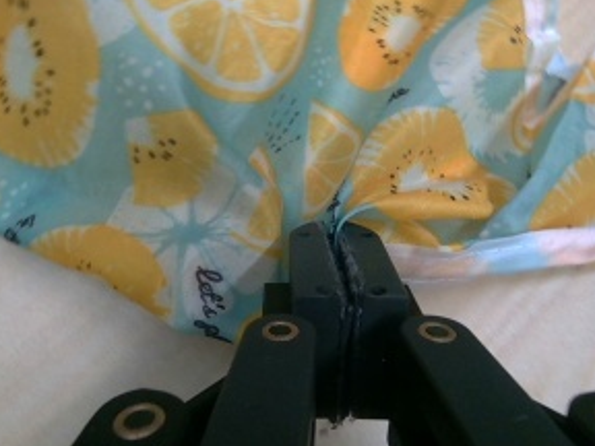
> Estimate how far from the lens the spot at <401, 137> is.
4.8 inches
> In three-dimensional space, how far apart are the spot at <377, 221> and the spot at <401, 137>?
1.0 inches
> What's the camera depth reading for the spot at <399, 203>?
4.5 inches
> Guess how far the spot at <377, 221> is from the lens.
4.6 inches
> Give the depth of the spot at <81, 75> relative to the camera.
4.1 inches
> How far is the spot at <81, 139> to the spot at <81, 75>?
0.6 inches
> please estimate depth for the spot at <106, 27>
4.1 inches
